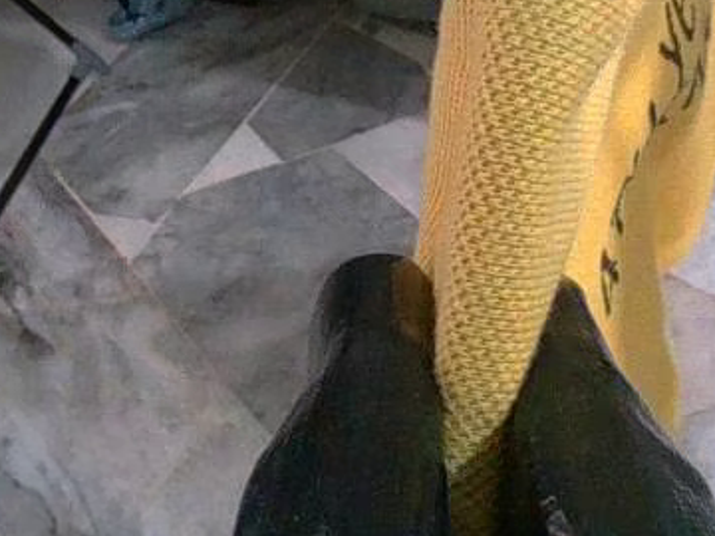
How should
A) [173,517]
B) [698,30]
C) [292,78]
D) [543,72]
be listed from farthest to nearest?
[292,78]
[173,517]
[698,30]
[543,72]

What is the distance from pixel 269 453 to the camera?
65 millimetres

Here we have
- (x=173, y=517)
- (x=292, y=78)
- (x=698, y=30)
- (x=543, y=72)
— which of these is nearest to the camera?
(x=543, y=72)

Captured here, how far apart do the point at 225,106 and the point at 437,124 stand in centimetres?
115.1

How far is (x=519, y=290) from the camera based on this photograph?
6.6cm

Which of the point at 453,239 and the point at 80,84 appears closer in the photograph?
the point at 453,239

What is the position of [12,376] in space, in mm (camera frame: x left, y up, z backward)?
(443, -139, -1057)

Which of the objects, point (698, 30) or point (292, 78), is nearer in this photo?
point (698, 30)

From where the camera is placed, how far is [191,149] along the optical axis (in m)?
1.160

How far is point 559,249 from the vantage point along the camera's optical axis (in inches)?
2.63

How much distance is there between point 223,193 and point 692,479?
107.2cm

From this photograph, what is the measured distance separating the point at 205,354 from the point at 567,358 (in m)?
0.952

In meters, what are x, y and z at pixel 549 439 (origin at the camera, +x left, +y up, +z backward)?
(-0.015, -0.013, -0.062)

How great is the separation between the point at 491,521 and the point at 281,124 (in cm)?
109.6

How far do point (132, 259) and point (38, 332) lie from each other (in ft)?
0.502

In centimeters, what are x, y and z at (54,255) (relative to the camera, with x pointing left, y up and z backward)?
(42.0, 1.8, -113.7)

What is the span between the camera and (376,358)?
2.64 inches

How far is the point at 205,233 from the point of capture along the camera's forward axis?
1080 mm

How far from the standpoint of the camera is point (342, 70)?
115.2 cm

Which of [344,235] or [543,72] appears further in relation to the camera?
[344,235]

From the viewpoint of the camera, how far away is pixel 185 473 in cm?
92.6

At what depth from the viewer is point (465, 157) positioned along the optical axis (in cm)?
6.5

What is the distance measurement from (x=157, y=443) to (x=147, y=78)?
59.0 cm
